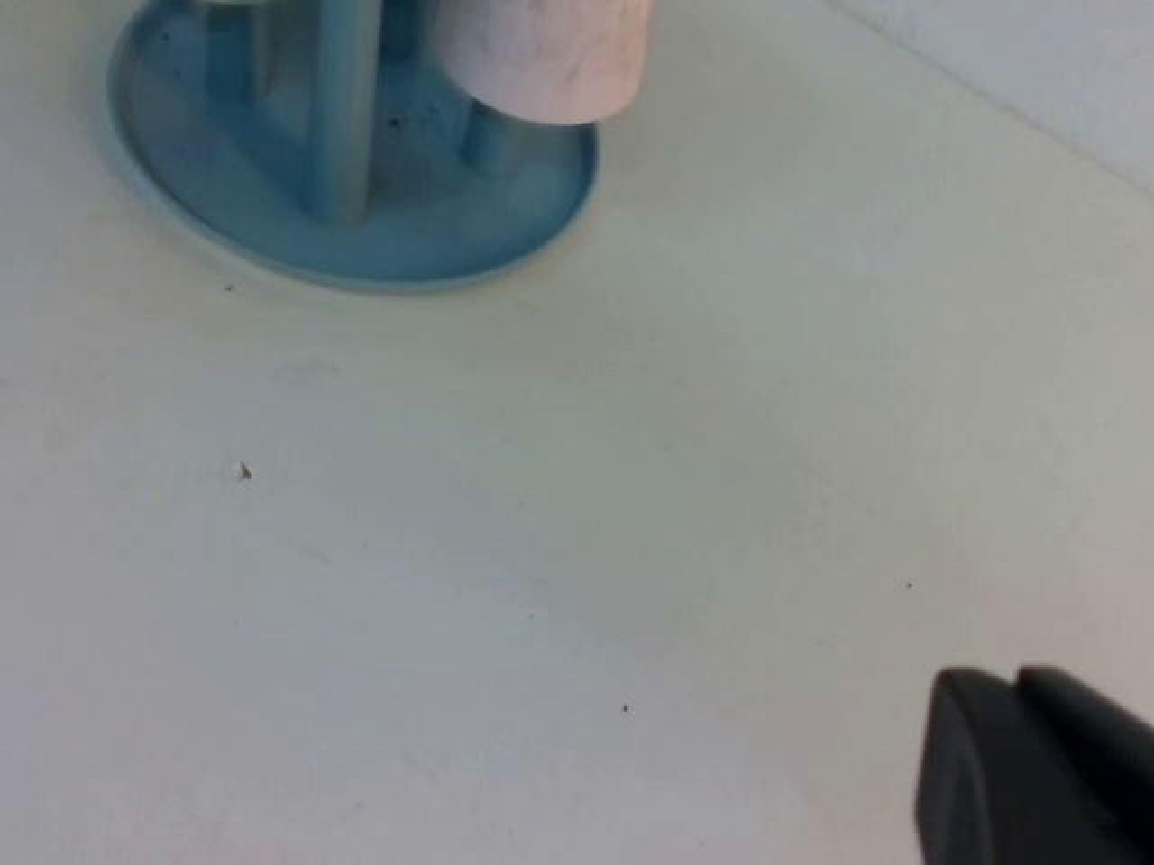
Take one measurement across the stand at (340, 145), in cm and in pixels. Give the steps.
Real span: about 18.9 cm
Opposite edges: (119, 145), (597, 145)
Span in pixels = 597 - 119 = 478 px
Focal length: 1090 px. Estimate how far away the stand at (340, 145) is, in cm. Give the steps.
Distance from the camera = focal length * real span / span in pixels = 1090 * 18.9 / 478 = 43.1 cm
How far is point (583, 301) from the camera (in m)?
0.42
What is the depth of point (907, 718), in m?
0.36
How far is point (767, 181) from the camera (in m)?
0.49
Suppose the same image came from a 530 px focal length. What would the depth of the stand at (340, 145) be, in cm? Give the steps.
Distance from the camera = focal length * real span / span in pixels = 530 * 18.9 / 478 = 21.0 cm
